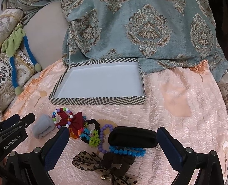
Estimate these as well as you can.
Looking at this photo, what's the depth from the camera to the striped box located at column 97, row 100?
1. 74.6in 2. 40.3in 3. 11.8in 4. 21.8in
3
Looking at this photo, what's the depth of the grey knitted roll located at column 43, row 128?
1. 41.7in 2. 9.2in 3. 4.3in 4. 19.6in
2
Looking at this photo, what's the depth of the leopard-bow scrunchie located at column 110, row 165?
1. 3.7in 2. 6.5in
2
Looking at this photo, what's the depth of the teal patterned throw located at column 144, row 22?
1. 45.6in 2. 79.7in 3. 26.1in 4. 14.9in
4
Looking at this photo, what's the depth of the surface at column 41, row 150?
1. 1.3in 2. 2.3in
2
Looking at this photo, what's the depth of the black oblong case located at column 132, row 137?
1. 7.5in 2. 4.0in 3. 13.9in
1
